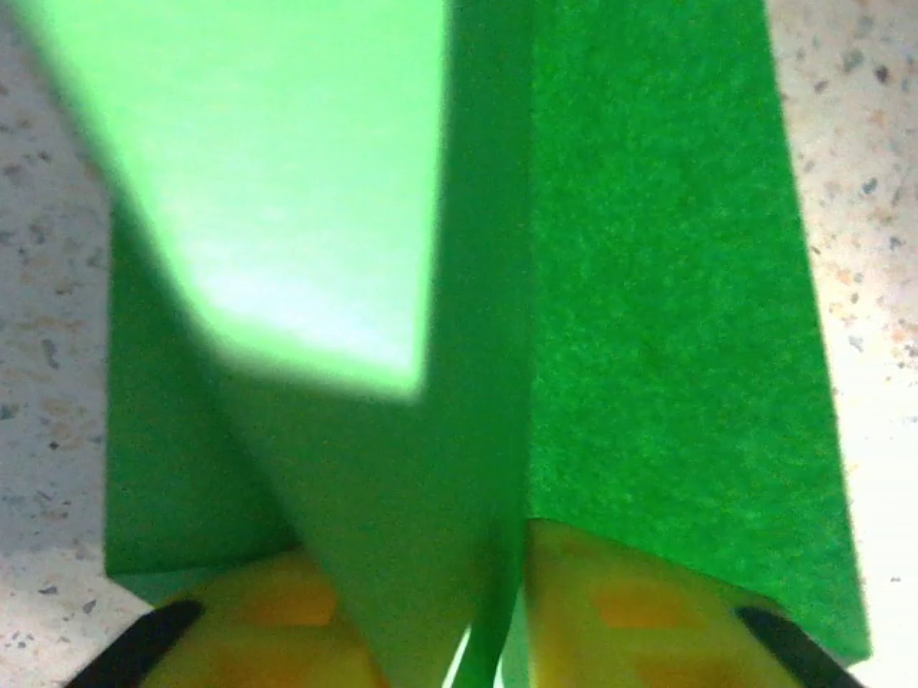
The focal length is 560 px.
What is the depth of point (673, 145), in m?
0.08
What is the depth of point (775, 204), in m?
0.09
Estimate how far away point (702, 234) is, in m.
0.09
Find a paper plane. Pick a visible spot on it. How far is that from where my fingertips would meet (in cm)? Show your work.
Where the fingertips would meet: at (466, 548), depth ≈ 9.3 cm
Paper plane: at (659, 287), depth ≈ 9.1 cm
Ahead = object depth - fingertip depth = 9.1 - 9.3 = -0.2 cm
Right of the fingertips ≈ 3.1 cm
Down from the fingertips ≈ -4.3 cm
Total distance = √(ahead² + right² + down²) = √((-0.2)² + 3.1² + (-4.3)²) = 5.3 cm
